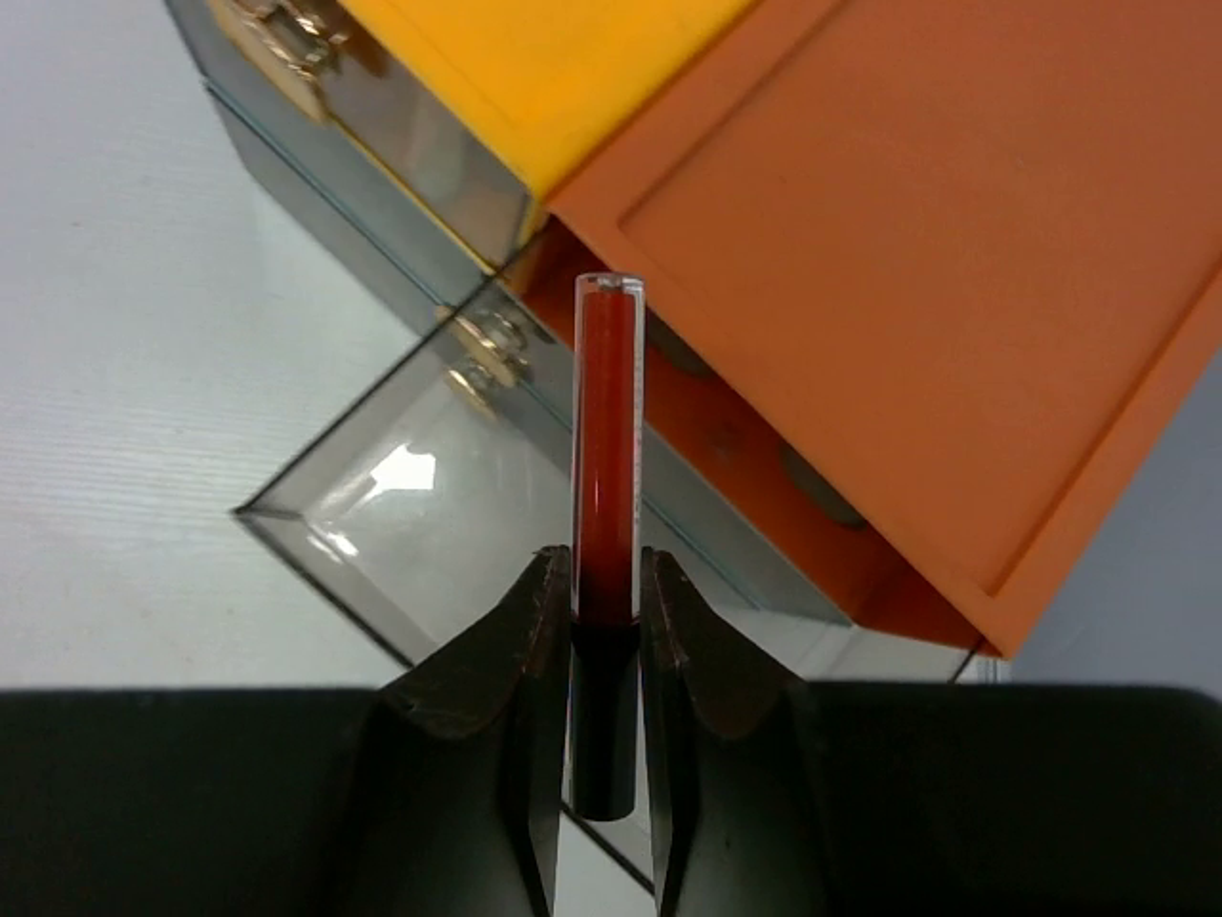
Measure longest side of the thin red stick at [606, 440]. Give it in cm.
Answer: Approximately 9.3 centimeters.
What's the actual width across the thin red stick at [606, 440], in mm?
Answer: Approximately 11 millimeters.
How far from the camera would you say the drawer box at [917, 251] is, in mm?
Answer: Approximately 200 millimeters.
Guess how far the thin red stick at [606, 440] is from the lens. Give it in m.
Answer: Approximately 0.128 meters.
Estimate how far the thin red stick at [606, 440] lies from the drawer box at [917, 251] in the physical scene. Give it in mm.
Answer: Approximately 122 millimeters.
